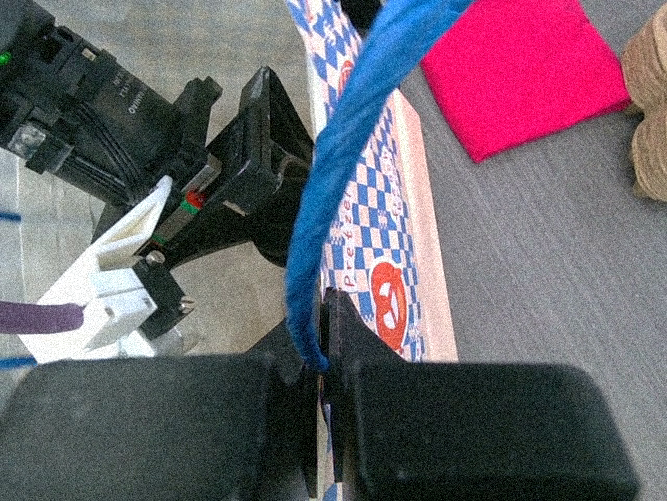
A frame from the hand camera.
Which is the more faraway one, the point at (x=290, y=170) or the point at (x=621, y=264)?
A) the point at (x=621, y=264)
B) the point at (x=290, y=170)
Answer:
A) the point at (x=621, y=264)
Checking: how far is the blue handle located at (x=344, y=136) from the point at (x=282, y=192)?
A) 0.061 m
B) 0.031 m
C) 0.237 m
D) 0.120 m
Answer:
C) 0.237 m
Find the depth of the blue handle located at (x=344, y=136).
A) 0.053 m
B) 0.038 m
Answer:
A) 0.053 m
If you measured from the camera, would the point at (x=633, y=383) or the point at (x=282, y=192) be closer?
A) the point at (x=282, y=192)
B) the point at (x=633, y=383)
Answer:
A) the point at (x=282, y=192)
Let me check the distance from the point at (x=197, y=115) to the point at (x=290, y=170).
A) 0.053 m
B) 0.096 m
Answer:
A) 0.053 m
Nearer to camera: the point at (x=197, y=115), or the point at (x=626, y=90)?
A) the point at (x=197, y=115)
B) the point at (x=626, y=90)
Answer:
A) the point at (x=197, y=115)
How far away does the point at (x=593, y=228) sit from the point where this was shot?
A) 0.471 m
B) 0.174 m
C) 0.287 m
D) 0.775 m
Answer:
A) 0.471 m
